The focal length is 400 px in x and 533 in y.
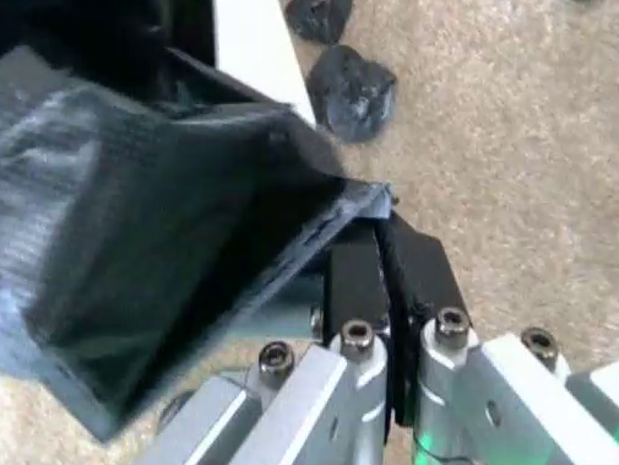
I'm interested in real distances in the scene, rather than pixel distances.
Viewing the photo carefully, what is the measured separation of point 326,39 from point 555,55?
0.202m

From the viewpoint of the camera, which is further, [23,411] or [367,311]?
[23,411]

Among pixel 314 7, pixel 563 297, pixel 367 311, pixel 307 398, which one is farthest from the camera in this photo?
pixel 314 7

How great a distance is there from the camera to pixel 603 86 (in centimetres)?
30.6

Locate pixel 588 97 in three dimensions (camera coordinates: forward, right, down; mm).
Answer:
(307, 227, -82)

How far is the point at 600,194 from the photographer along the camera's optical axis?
293 mm

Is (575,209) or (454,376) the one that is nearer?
(454,376)

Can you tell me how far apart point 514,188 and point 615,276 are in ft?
0.282

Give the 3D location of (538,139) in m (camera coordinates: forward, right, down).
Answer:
(0.312, 0.187, -0.057)

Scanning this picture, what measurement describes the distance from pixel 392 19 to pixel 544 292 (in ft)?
0.731

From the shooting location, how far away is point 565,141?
0.307 metres

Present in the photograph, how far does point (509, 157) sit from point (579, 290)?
92mm

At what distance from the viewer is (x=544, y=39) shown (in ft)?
1.067

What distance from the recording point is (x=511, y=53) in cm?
33.1

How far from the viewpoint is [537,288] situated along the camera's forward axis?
293mm

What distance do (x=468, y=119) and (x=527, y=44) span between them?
0.071 m

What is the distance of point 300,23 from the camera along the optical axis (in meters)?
0.393

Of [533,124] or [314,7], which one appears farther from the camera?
[314,7]

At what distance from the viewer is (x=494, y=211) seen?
312 millimetres

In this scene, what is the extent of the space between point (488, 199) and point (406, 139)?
78mm

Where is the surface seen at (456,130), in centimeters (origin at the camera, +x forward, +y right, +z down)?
(33.2, 12.5, -6.5)

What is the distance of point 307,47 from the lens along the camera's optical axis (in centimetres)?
38.9

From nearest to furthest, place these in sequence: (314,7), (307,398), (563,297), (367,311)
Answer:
(307,398) < (367,311) < (563,297) < (314,7)
